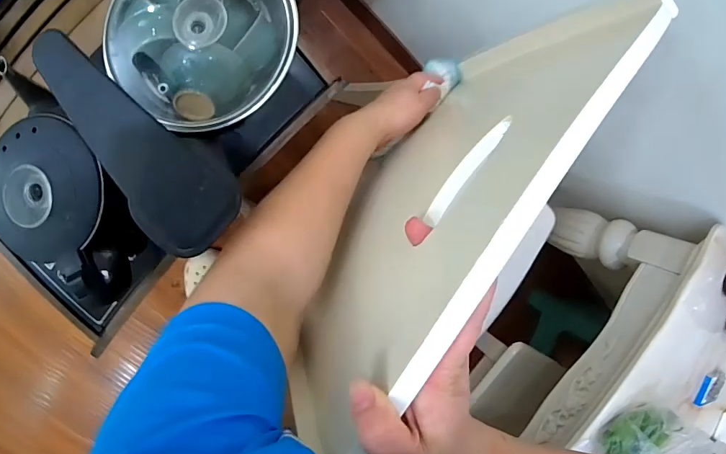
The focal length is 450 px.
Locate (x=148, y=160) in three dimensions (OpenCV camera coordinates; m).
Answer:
(-0.120, -0.035, 0.223)

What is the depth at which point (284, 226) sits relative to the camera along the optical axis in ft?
0.935

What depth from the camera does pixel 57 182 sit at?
256 mm

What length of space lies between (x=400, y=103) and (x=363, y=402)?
0.306 metres

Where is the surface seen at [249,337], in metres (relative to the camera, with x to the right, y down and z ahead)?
(-0.061, 0.058, 0.223)

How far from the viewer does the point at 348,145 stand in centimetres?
36.2

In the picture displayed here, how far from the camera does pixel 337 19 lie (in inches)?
41.34

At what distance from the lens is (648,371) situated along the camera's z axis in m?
0.601

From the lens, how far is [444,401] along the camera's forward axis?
200 mm

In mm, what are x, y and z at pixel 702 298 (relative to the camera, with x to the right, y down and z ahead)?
(603, 135, 618)

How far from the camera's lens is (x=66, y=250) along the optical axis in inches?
10.50

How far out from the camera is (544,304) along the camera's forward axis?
1481 mm

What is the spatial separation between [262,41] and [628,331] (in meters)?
0.709

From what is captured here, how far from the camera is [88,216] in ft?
0.889
